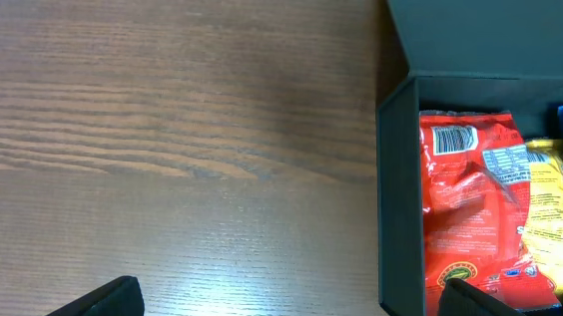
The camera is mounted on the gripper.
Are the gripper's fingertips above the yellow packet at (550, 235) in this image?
No.
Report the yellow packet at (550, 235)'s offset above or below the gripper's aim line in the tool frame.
Down by 77 mm.
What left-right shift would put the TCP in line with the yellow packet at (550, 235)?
Right by 206 mm.
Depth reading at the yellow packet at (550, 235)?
251 mm.
